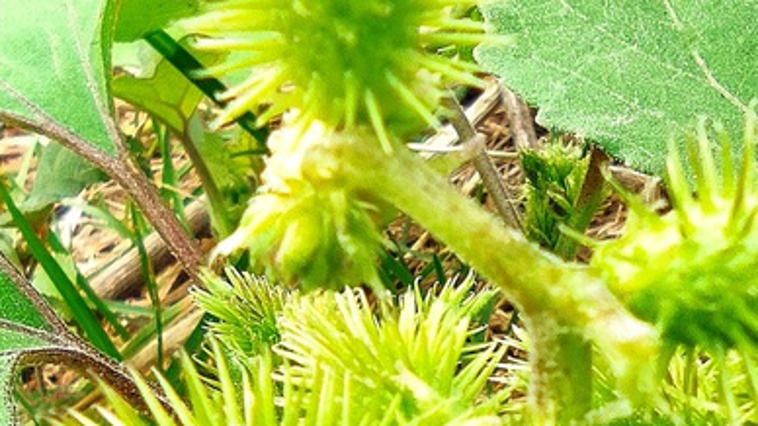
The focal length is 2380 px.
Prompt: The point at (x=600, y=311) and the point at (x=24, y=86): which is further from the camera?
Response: point at (x=24, y=86)

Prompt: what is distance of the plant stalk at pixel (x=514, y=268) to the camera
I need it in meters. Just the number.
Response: 0.128

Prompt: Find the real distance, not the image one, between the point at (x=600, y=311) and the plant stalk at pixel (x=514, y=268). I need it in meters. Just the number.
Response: 0.005

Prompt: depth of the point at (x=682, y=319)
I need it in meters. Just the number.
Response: 0.129

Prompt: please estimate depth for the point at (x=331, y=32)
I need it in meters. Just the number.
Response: 0.123

